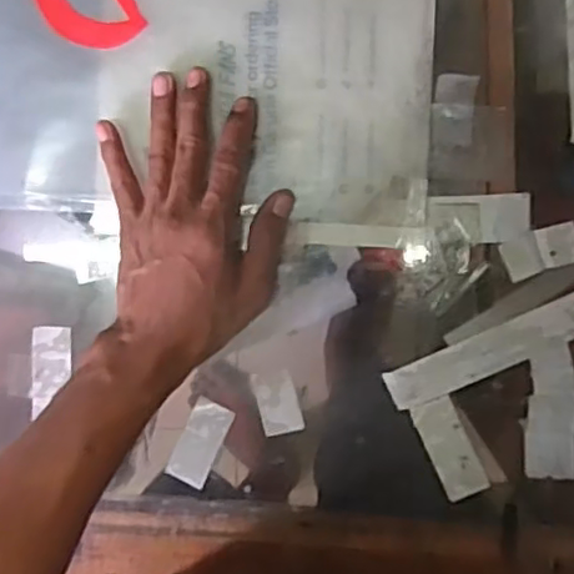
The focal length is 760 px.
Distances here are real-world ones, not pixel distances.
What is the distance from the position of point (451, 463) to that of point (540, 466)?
54 millimetres

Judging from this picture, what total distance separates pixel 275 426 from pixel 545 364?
0.17 metres

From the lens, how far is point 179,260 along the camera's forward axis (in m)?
0.44

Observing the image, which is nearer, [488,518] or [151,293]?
[151,293]

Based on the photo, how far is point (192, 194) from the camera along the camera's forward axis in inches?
17.72

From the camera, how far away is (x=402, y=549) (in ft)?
1.68

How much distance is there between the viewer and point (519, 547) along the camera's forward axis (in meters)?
0.50

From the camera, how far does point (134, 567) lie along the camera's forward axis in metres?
0.52

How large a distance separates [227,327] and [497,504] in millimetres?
202

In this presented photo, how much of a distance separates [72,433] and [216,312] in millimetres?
106

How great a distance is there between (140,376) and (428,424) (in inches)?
7.41

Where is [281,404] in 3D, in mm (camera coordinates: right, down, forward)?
(-5, 75, 504)

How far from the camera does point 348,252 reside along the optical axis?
1062mm

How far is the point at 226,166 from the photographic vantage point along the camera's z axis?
17.56 inches

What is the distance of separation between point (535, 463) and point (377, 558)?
0.12 m

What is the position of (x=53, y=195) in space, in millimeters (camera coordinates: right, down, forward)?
(-155, -60, 485)

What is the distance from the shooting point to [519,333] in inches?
19.21

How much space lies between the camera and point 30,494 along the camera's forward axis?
15.43 inches

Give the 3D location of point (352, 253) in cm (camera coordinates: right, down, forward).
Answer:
(8.8, -4.8, 105.4)
